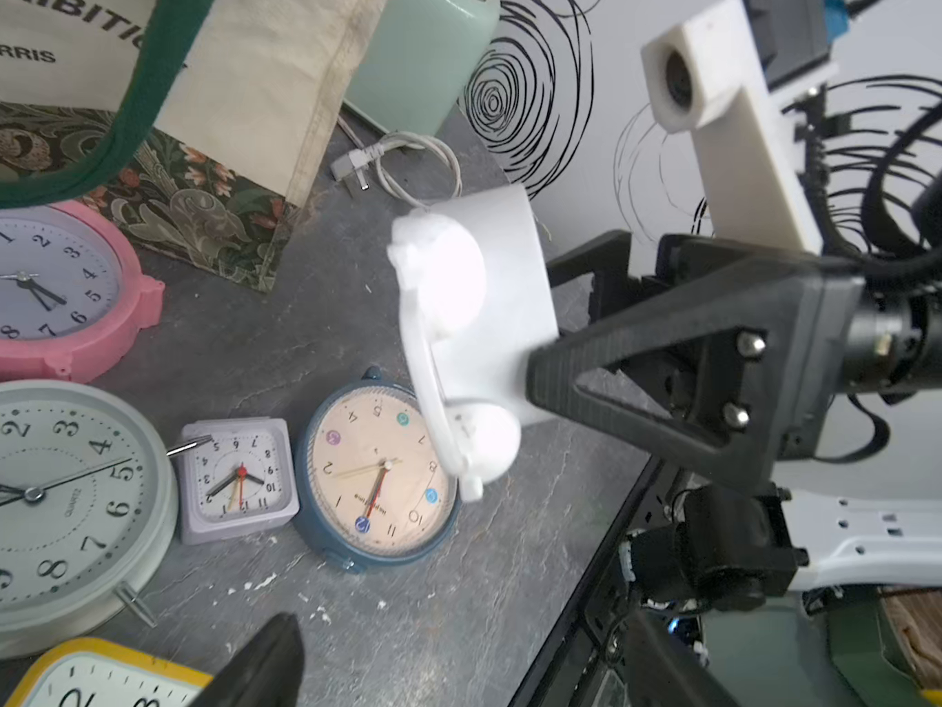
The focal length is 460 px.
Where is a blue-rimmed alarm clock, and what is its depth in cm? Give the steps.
Location: (380, 507)
Endpoints: (326, 400), (404, 563)
Size in pixels = sqrt((404 - 326)**2 + (563 - 400)**2) = 181 px
Actual size ~ 11.4 cm
Depth = focal length * actual size / size in pixels = 460 * 11.4 / 181 = 29.0 cm
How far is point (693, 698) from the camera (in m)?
0.069
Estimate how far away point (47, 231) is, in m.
0.271
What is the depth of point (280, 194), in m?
0.300
